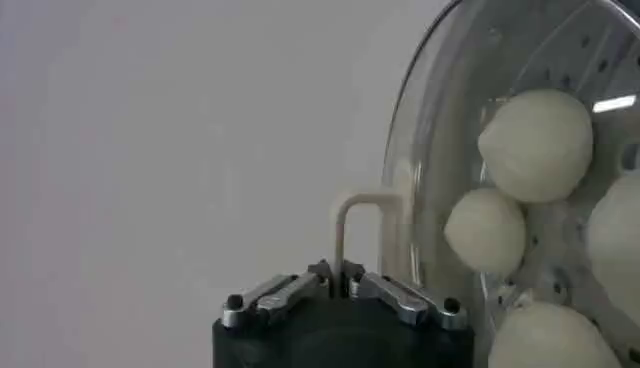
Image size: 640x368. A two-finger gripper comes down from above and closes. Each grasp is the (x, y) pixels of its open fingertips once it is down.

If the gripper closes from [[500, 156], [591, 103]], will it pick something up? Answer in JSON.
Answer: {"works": true}

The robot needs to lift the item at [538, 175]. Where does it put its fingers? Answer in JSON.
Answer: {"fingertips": [[534, 84], [534, 210]]}

